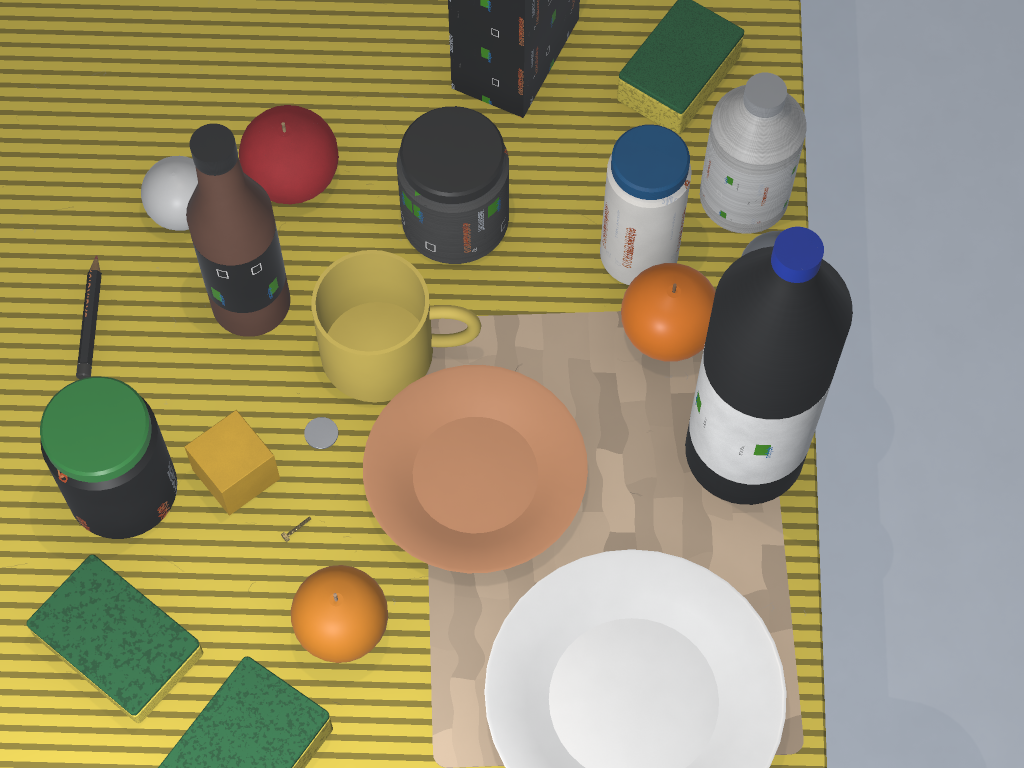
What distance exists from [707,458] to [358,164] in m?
0.377

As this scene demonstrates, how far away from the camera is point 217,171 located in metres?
1.386

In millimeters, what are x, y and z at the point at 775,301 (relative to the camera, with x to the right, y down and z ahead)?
(161, -50, 1283)

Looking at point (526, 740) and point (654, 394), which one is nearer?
point (526, 740)

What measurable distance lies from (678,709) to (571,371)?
0.270m

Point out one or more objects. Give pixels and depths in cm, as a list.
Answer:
- jar [644, 201]: 147.9 cm

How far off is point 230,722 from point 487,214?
414mm

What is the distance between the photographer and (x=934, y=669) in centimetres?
215.8

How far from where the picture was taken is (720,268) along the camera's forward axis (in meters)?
1.604

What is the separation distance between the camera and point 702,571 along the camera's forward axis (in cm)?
147.7

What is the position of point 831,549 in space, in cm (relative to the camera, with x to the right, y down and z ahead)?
(33.7, 17.4, 221.1)

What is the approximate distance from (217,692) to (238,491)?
0.494 ft

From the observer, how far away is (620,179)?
1.469 m

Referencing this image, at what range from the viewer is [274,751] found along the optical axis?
1408 millimetres

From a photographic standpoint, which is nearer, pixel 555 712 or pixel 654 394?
pixel 555 712

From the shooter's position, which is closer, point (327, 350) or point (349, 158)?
point (327, 350)

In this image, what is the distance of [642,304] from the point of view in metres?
1.522

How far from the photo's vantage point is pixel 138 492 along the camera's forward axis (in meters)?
1.446
